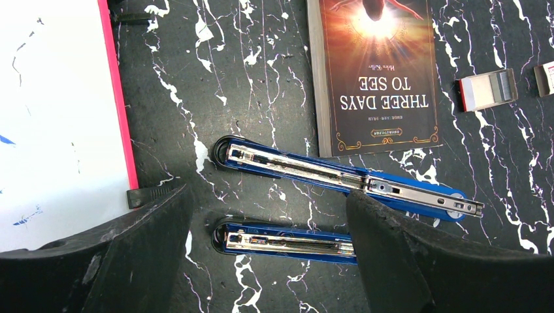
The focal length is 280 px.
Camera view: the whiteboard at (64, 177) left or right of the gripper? left
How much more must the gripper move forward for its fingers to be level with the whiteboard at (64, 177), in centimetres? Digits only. 1.5
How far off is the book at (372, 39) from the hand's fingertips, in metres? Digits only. 0.216
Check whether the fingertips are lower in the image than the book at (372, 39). yes
